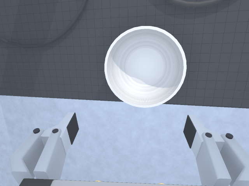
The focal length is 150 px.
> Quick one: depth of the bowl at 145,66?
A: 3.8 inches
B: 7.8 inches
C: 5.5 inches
B
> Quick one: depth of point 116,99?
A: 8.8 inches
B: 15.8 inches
A
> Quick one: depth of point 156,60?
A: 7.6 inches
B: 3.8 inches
A
